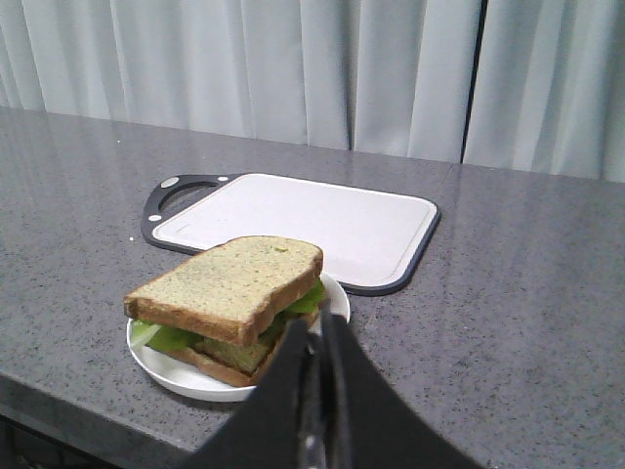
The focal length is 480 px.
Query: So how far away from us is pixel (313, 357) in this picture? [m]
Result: about 0.094 metres
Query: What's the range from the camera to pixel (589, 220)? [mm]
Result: about 607 millimetres
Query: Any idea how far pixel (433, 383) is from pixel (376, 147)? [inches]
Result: about 22.0 inches
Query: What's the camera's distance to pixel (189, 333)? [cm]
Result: about 36.6 centimetres
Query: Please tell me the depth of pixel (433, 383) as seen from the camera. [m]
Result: about 0.359 metres
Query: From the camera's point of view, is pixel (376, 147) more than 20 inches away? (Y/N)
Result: Y
